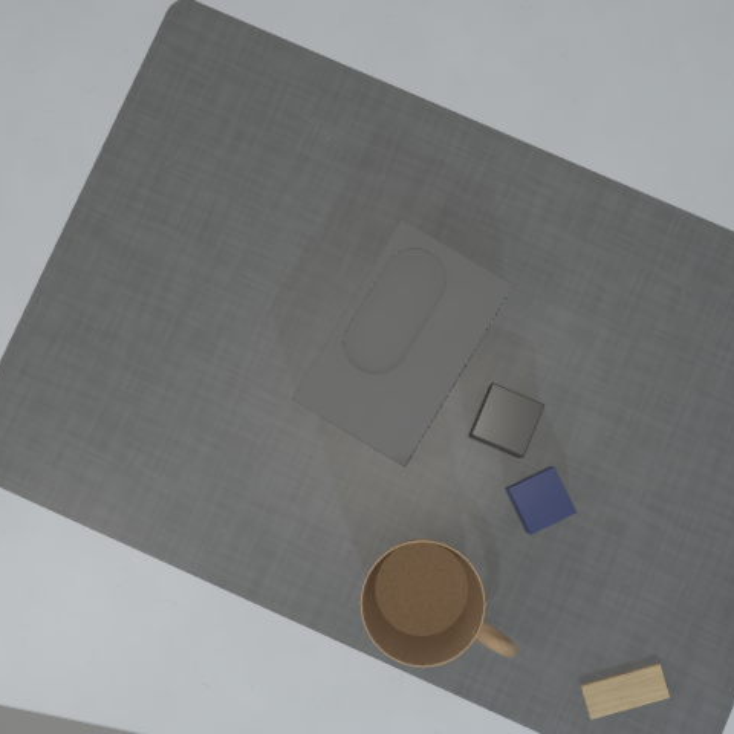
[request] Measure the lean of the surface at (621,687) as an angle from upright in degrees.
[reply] Roughly 90 degrees
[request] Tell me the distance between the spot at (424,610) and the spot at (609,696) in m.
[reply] Roughly 0.159 metres
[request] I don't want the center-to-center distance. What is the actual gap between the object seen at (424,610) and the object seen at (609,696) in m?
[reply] Roughly 0.076 metres
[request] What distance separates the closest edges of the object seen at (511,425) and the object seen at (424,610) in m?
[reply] Roughly 0.084 metres
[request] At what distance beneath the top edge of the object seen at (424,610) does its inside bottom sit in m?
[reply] Roughly 0.110 metres
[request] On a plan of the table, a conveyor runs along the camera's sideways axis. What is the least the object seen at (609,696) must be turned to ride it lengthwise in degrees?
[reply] Roughly 15 degrees
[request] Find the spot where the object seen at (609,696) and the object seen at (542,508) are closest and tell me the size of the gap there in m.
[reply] Roughly 0.126 metres
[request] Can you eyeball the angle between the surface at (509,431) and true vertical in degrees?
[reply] Roughly 90 degrees
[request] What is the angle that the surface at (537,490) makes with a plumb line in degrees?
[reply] Roughly 90 degrees
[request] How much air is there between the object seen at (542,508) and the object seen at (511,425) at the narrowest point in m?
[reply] Roughly 0.016 metres
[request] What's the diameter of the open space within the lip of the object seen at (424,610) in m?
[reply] Roughly 0.086 metres
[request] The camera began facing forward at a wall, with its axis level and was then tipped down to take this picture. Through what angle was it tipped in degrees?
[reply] Roughly 84 degrees
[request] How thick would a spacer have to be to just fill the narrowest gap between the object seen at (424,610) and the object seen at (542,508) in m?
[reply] Roughly 0.053 metres
